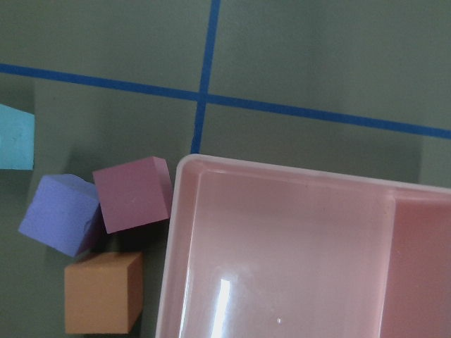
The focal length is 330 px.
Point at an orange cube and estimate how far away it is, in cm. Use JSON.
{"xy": [102, 283], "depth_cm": 30.9}
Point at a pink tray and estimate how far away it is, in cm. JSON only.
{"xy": [282, 251], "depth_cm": 36.6}
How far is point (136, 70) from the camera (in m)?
0.37
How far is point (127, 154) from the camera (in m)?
0.37
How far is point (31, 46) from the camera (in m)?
0.37
